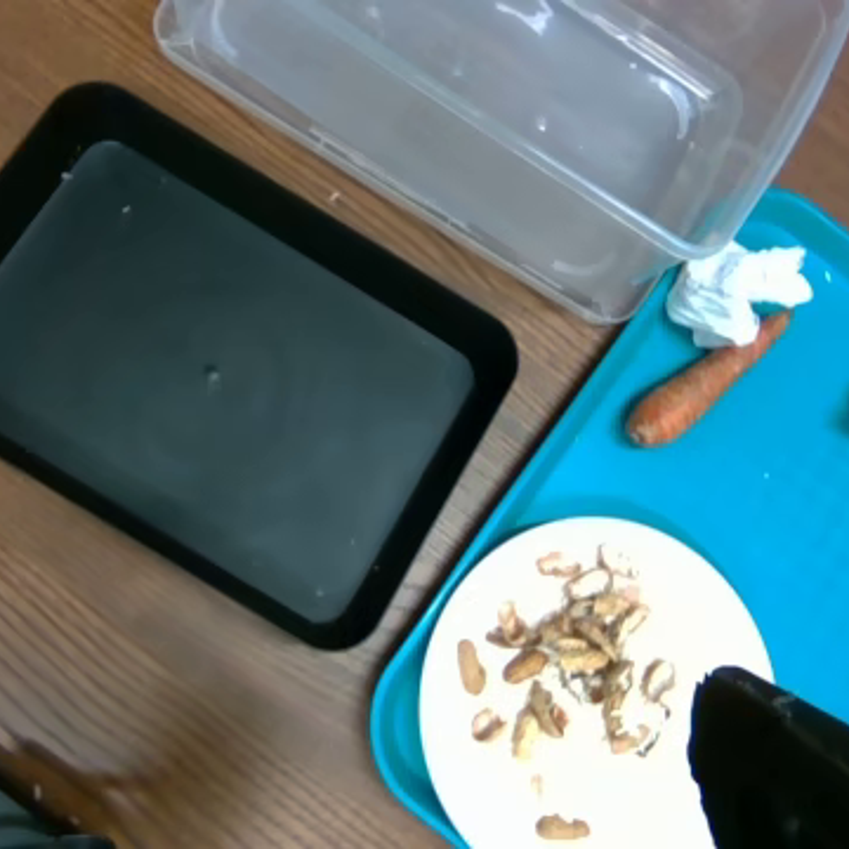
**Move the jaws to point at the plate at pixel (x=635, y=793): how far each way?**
right 15.5 cm and down 26.3 cm

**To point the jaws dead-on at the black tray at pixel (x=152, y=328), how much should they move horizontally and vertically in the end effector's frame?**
left 9.2 cm and down 5.8 cm

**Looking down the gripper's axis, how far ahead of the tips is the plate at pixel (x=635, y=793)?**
19.3 cm

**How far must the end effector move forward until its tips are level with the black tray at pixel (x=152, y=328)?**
31.0 cm

